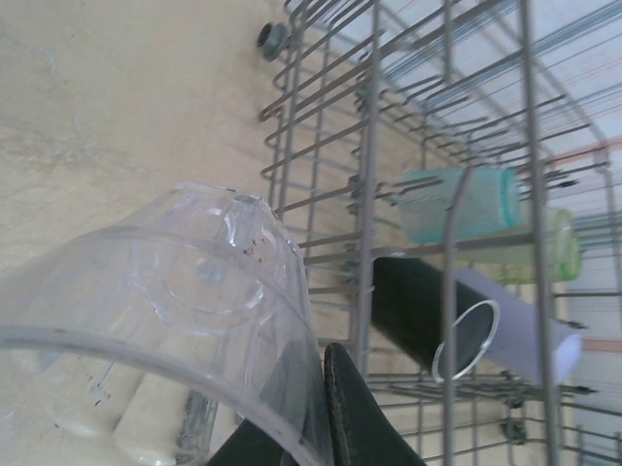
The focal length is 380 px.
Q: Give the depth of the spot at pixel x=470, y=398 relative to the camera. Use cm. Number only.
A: 49.7
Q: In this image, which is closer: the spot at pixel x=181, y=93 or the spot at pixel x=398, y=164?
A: spot at pixel x=181, y=93
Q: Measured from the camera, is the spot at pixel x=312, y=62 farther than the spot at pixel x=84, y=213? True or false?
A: True.
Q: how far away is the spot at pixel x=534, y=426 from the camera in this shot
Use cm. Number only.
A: 60.6
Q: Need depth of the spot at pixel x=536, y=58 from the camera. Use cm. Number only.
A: 48.2
